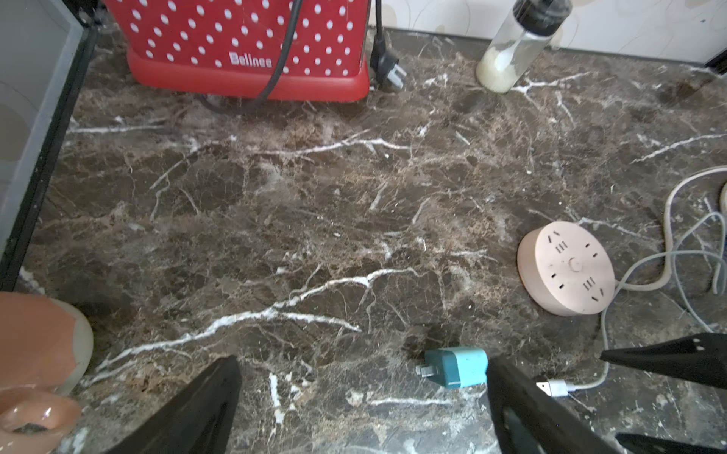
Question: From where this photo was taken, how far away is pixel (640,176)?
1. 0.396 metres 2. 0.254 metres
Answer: 1

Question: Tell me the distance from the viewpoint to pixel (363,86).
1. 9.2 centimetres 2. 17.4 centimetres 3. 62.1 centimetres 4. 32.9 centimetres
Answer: 4

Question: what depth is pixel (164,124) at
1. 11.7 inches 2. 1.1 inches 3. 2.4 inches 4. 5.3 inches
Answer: 1

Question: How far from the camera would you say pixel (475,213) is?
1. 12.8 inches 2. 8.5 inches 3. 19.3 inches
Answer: 1

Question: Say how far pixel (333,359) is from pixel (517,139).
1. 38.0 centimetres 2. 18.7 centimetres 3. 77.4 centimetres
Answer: 1

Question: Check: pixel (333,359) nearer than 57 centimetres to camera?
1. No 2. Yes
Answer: 2

